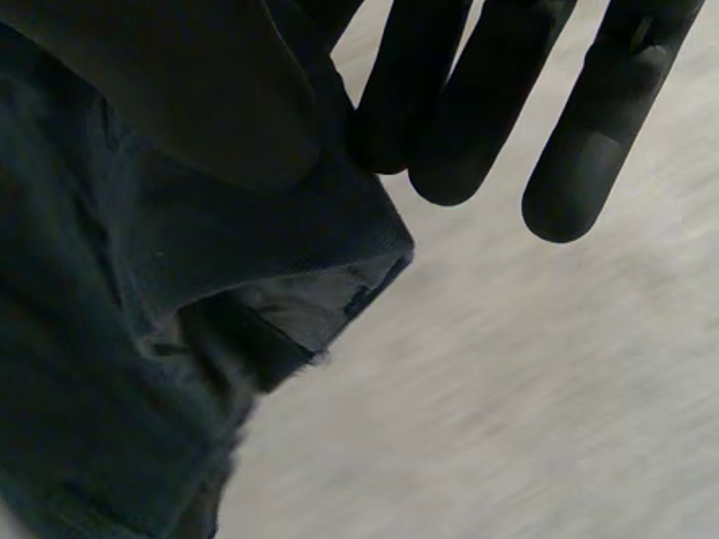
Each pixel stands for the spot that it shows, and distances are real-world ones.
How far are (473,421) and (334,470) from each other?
11.9 centimetres

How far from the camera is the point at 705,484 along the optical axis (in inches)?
20.77

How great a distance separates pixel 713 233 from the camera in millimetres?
560

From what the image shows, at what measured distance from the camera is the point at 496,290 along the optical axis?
0.55 meters

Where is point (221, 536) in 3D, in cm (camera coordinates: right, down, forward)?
(-10.8, 20.8, 51.3)

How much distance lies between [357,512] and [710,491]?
0.29 m

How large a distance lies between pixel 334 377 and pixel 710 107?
0.42 metres

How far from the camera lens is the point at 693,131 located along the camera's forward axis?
575mm

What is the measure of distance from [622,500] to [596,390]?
0.09 metres

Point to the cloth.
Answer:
[49, 308]

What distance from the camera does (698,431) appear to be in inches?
21.01

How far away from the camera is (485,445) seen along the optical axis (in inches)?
20.79

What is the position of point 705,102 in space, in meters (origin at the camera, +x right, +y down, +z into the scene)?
(0.323, -0.156, 0.580)

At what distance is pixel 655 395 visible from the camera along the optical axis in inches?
21.16

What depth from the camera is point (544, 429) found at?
531mm
